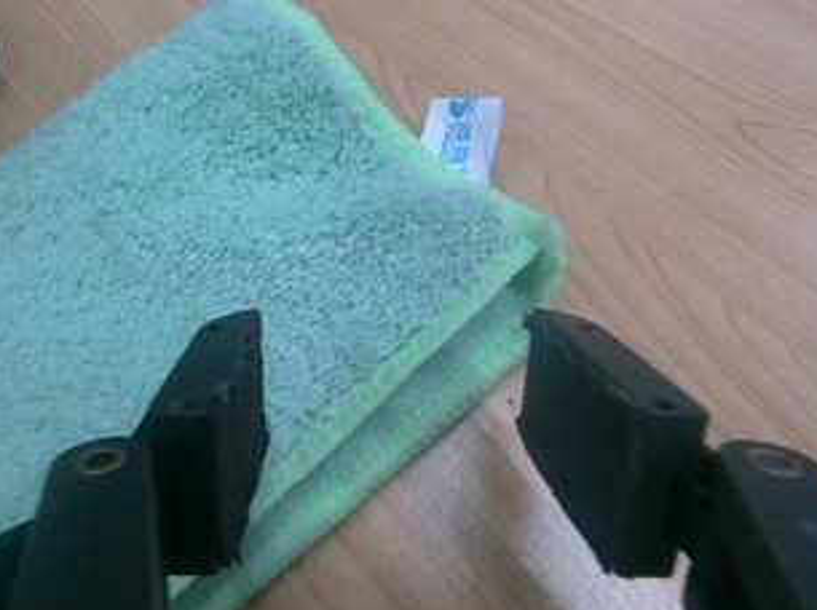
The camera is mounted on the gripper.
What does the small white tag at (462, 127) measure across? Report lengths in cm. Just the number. 2.0
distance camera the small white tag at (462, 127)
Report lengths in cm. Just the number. 15.1
